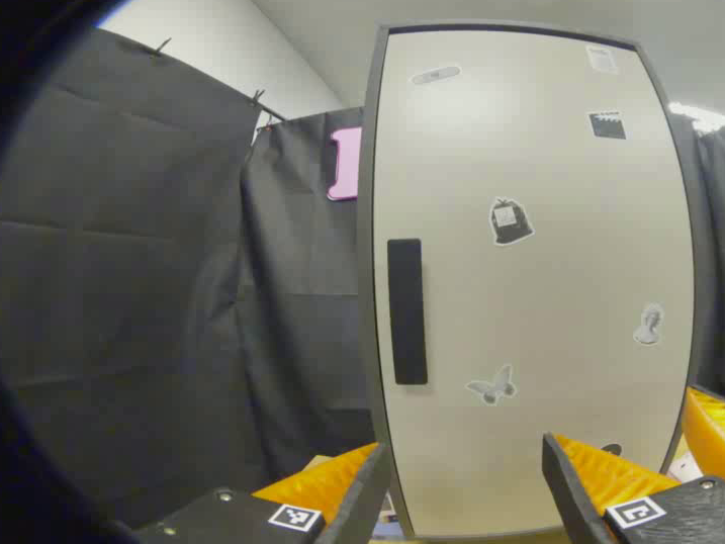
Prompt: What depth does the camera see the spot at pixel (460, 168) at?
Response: Approximately 30.0 cm.

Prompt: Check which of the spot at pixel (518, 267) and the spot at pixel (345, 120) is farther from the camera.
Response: The spot at pixel (345, 120).

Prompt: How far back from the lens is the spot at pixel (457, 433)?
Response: Approximately 29.8 cm.

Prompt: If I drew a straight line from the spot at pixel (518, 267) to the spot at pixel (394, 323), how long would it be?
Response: Approximately 13.2 cm.

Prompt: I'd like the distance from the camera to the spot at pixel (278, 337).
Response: Approximately 100.2 cm.

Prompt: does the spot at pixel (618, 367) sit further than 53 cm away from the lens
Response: No.

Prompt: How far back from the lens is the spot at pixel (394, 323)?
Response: Approximately 28.5 cm.

